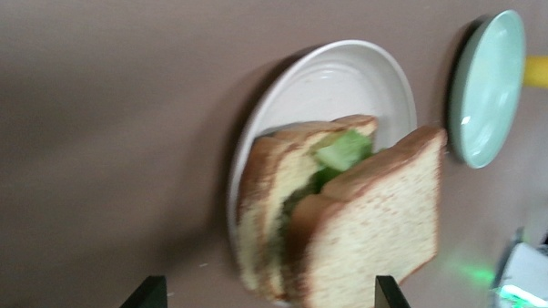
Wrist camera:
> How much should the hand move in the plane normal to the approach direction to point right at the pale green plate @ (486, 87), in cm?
Right 27.1 cm, up 12.0 cm.
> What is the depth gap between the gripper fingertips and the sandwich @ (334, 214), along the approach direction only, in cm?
Approx. 2.6 cm.
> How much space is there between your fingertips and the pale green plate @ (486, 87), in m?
Approx. 0.439 m.
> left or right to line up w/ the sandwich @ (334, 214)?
Right.
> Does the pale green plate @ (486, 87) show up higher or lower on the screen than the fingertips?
Higher.
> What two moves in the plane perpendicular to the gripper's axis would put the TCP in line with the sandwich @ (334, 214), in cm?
Right 3.2 cm, up 2.6 cm.
